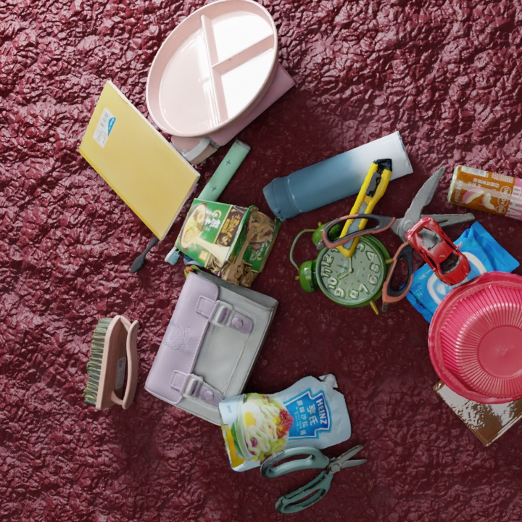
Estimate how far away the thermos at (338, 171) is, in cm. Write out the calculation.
Opposite edges: (267, 203), (405, 150)
Actual size across the line of sight ≈ 21.8 cm
Size in the image = √((405 − 267)² + (203 − 150)²) = 148 px
Focal length ≈ 670 px
Depth = focal length × actual size / size in the image = 670 × 21.8 / 148 = 98.7 cm
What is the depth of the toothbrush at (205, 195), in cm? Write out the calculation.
Opposite edges: (244, 143), (166, 262)
Actual size across the line of sight ≈ 22.0 cm
Size in the image = √((244 − 166)² + (262 − 143)²) = 142 px
Depth = focal length × actual size / size in the image = 670 × 22.0 / 142 = 103.8 cm
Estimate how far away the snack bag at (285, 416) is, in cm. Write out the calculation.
Opposite edges: (223, 437), (345, 402)
Actual size across the line of sight ≈ 18.9 cm
Size in the image = √((345 − 223)² + (437 − 402)²) = 127 px
Depth = focal length × actual size / size in the image = 670 × 18.9 / 127 = 99.7 cm
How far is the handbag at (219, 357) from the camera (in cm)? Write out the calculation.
Opposite edges: (235, 284), (184, 410)
Actual size across the line of sight ≈ 20.4 cm
Size in the image = √((235 − 184)² + (410 − 284)²) = 136 px
Depth = focal length × actual size / size in the image = 670 × 20.4 / 136 = 100.5 cm
